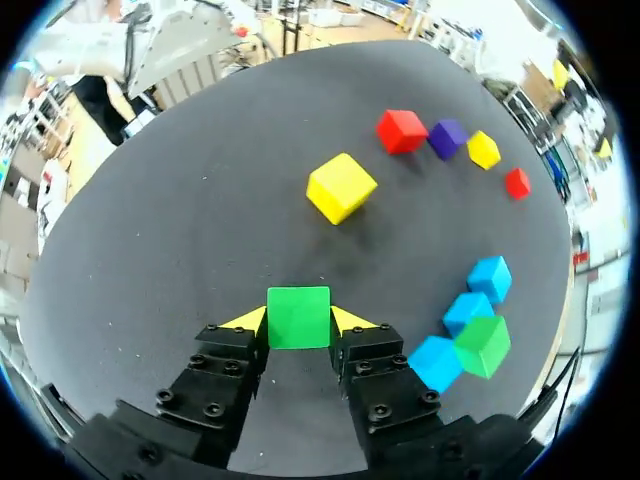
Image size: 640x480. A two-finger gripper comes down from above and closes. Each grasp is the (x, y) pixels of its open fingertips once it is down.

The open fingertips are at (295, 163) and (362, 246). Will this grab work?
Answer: Yes

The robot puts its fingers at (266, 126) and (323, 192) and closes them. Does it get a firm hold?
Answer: No

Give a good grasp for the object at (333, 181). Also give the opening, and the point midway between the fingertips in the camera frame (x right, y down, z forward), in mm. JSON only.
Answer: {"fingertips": [[296, 225], [367, 168]], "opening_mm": 73, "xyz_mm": [21, -27, 146]}

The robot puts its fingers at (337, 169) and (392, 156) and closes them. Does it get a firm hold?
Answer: No

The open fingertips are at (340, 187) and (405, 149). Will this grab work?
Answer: No

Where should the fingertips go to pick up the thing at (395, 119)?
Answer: [[377, 110], [420, 171]]

